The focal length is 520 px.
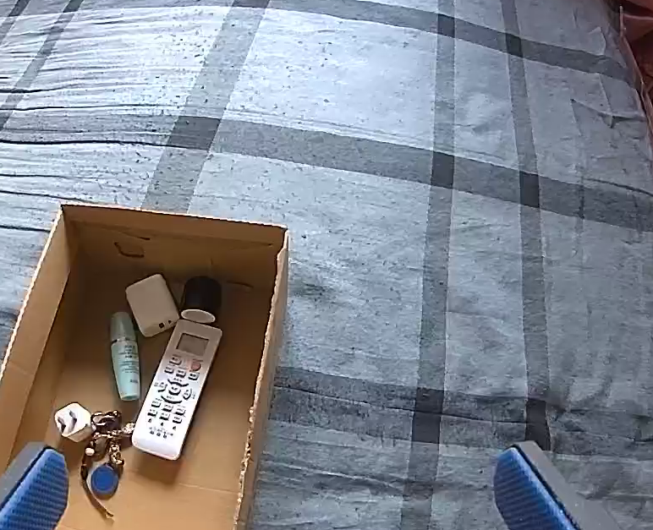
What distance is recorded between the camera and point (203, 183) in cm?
58.6

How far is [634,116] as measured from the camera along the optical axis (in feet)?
2.315

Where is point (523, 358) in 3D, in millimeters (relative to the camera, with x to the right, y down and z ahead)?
(206, 95, 512)

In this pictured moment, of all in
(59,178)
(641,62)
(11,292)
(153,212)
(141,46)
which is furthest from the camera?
(641,62)

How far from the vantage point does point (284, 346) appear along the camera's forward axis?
504mm

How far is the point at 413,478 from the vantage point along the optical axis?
0.451m

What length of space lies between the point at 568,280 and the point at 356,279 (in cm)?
25.4

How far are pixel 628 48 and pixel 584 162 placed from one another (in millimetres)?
386

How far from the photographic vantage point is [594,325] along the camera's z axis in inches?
21.20

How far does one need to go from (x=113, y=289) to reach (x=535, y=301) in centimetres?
45.6

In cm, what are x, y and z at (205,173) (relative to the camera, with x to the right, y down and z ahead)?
(-13.9, -10.8, 59.3)

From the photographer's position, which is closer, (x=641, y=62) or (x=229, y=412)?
(x=229, y=412)

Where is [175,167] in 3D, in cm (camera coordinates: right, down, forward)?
(-17.7, -11.7, 59.4)

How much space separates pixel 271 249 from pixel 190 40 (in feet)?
1.405

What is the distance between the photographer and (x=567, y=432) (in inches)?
18.85

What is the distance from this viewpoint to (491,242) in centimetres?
58.1

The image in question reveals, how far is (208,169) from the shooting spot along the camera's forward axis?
1.955 feet

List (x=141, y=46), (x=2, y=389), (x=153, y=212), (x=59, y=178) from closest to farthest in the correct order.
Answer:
(x=2, y=389)
(x=153, y=212)
(x=59, y=178)
(x=141, y=46)

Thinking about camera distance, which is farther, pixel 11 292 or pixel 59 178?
pixel 59 178

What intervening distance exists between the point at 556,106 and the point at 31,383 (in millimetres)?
757

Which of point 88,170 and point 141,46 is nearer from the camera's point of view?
point 88,170

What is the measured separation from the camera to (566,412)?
489 millimetres

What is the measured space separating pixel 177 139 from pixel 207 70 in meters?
0.131
